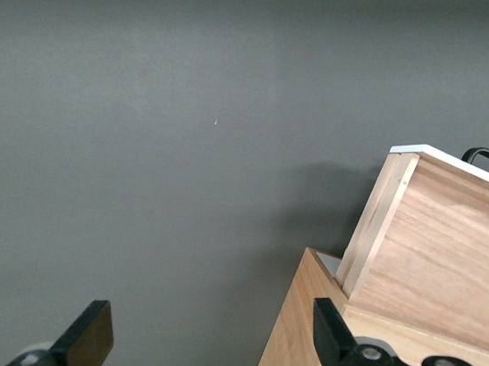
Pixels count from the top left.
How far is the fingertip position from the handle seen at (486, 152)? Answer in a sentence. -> The gap from the gripper tips to the handle seen at (486, 152) is around 420 millimeters.
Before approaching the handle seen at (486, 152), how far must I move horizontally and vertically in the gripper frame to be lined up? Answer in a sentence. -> The gripper should go 315 millimeters to the right and 87 millimeters up.
